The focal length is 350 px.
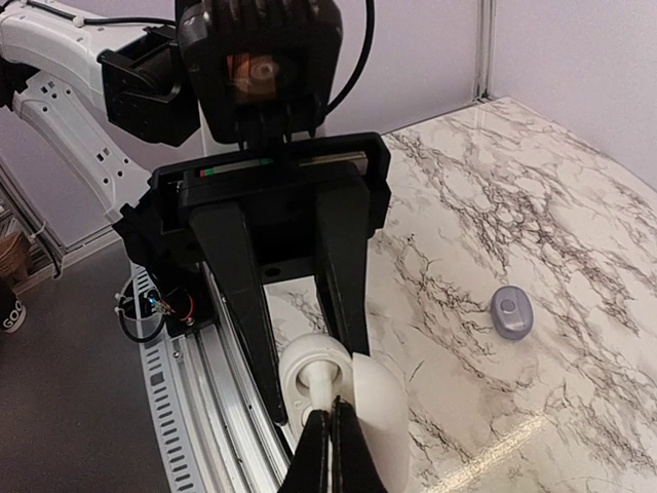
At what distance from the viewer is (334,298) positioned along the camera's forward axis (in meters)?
0.118

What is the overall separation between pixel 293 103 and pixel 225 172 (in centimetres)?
5.2

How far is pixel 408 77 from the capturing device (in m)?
0.684

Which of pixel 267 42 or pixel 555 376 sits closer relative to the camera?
pixel 267 42

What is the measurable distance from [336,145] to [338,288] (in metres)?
0.061

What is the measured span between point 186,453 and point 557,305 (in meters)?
0.453

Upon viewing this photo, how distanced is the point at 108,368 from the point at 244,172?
406 mm

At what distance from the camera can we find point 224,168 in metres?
0.132

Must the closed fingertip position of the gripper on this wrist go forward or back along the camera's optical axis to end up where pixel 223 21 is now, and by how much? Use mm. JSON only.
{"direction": "back", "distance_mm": 34}

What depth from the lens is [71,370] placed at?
1.281ft

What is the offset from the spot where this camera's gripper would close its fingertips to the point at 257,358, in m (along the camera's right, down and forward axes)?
(-0.022, -0.015, 0.016)

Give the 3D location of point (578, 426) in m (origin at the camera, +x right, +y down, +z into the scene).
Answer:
(0.262, 0.185, 0.260)

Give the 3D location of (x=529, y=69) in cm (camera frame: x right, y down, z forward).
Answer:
(46.5, -38.8, 62.8)

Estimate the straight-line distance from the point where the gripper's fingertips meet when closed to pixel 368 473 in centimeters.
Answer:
3.4

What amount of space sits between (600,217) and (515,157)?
0.620ft

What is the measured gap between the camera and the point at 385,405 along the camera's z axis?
0.093 m

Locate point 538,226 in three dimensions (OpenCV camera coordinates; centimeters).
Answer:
(31.4, -2.5, 44.5)

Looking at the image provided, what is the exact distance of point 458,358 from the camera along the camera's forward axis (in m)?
0.342

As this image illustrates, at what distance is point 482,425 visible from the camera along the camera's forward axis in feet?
0.948

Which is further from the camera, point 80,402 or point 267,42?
point 80,402

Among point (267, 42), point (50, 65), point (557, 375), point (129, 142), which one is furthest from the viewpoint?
point (129, 142)

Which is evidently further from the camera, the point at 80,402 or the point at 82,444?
the point at 80,402

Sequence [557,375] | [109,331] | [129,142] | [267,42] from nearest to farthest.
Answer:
[267,42], [557,375], [109,331], [129,142]

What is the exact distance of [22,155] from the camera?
433mm

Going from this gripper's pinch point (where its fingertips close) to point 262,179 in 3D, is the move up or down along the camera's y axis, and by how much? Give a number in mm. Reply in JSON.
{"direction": "up", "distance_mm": 76}

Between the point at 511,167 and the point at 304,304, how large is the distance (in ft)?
1.375

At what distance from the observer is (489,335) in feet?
1.157
